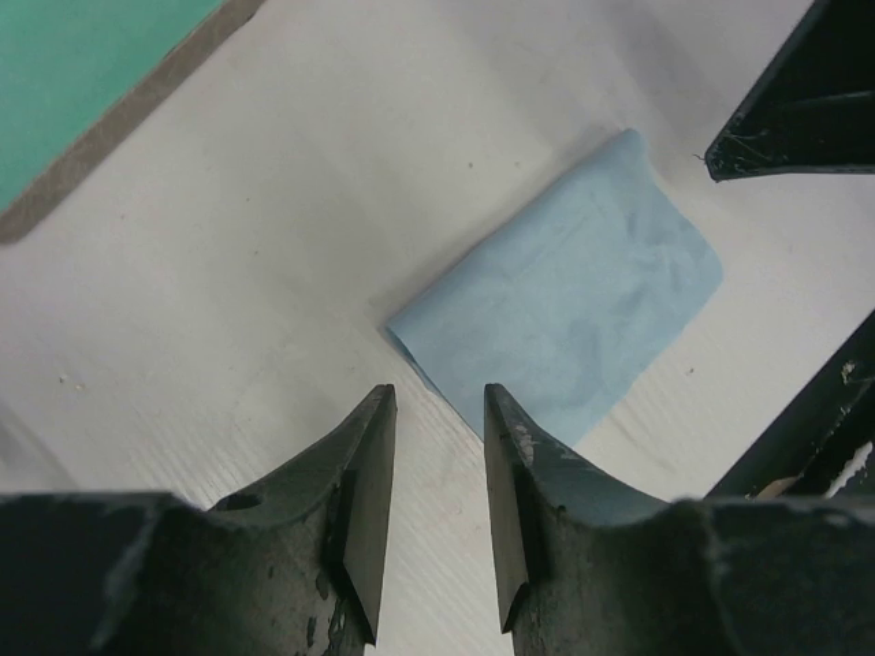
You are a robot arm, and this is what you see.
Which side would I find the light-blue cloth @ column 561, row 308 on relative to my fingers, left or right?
I'd say right.
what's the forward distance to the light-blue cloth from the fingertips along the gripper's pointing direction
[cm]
Around 6.6 centimetres forward.
